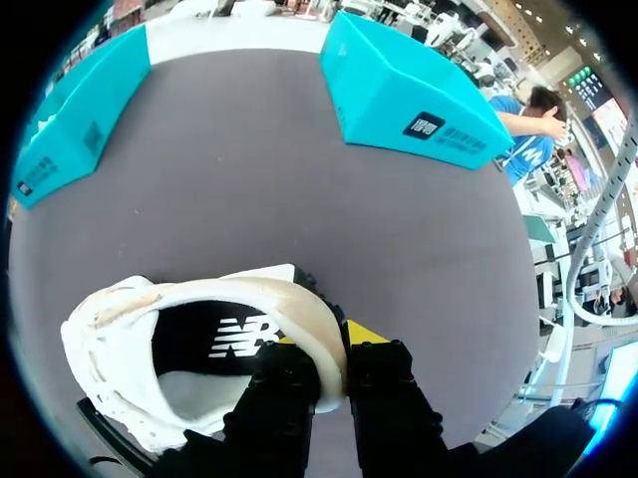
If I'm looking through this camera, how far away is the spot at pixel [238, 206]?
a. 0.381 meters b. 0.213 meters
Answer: b
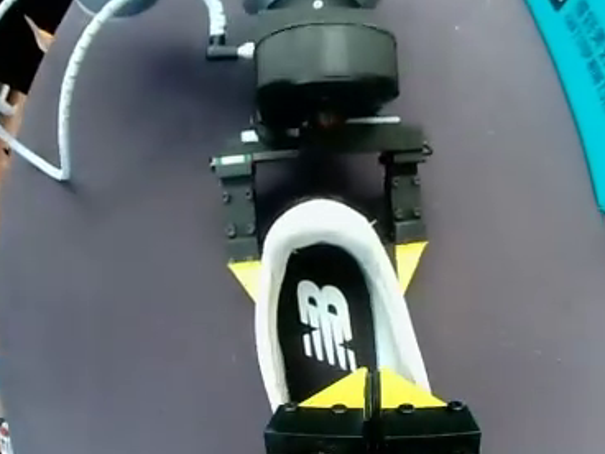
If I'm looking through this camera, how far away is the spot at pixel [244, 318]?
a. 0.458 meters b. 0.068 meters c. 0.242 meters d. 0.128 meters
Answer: c
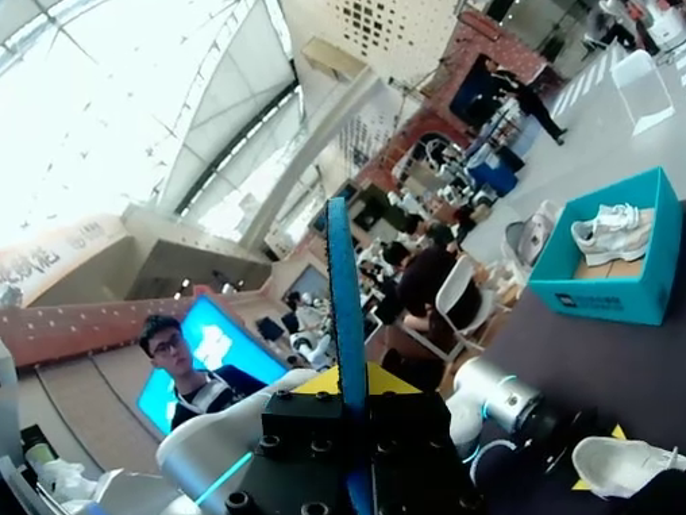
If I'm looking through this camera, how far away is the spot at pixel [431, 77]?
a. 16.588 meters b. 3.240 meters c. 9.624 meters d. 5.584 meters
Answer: d
